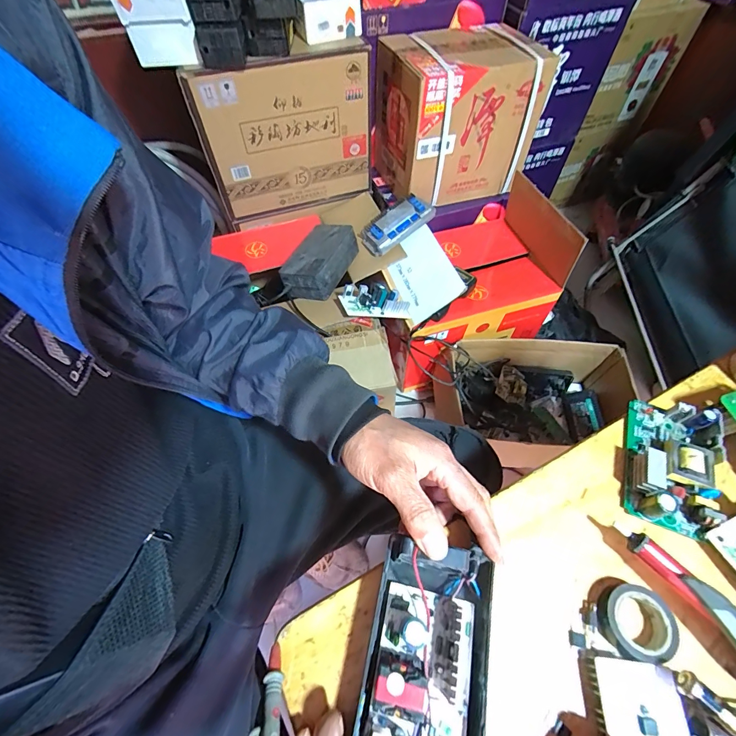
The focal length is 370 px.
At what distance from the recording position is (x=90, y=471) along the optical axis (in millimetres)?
245

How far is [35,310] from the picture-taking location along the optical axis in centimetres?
19.0

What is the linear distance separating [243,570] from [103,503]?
192mm

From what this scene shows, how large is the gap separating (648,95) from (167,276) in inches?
61.74

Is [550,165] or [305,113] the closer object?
[305,113]

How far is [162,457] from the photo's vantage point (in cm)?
30.8

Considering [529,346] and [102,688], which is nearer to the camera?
[102,688]

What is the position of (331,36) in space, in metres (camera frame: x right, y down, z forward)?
(-0.073, -0.659, 0.729)

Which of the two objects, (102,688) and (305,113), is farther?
(305,113)

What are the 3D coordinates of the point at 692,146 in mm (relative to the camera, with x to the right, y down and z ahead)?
(805, -551, 908)

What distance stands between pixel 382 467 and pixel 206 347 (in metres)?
0.19

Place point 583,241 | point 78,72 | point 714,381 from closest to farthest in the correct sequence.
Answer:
point 78,72, point 714,381, point 583,241

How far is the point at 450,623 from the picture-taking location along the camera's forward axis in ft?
0.91

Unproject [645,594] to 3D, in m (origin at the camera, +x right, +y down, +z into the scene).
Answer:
(0.216, 0.176, 0.286)

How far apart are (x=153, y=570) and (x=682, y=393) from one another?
55.6cm

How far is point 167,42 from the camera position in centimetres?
63.9

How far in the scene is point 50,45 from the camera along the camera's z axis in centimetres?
18.3

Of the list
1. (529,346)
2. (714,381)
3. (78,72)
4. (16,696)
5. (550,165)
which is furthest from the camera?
(550,165)

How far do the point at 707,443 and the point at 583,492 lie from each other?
0.412 ft

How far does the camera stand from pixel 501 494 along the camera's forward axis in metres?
0.35

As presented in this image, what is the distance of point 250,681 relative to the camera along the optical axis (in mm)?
426

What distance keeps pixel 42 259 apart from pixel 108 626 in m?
0.28

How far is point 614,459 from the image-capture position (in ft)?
1.20
